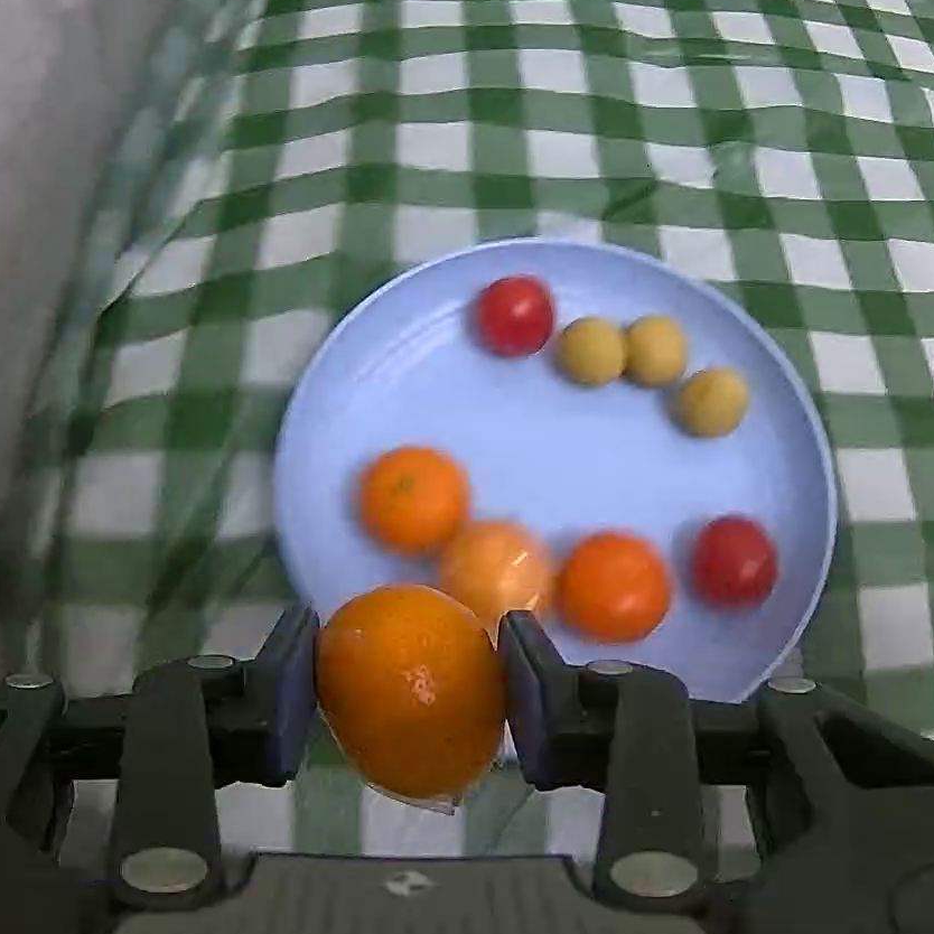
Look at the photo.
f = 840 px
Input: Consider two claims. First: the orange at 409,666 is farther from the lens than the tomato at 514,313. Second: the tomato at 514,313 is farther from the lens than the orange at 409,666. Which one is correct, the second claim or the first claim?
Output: The second claim
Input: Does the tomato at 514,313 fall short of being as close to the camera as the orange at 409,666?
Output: Yes
